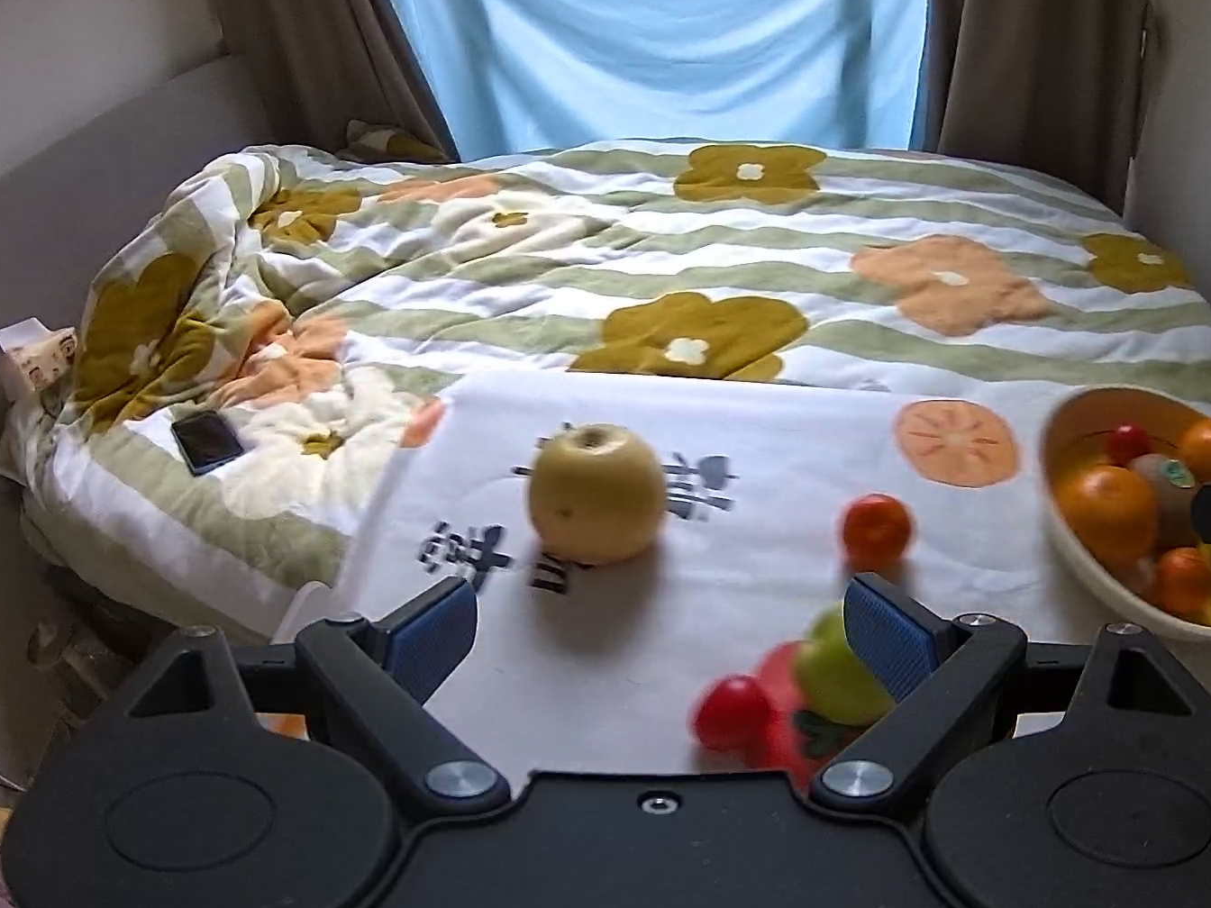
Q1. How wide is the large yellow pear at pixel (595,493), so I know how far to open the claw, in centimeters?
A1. 6.9 cm

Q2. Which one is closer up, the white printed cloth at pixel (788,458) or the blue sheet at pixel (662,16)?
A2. the white printed cloth

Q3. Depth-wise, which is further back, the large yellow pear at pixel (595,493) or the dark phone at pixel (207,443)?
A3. the dark phone

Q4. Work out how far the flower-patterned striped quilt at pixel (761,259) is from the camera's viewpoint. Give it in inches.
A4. 37.1 in

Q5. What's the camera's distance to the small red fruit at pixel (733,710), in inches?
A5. 10.2 in

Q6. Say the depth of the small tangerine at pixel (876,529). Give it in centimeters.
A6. 31.9 cm

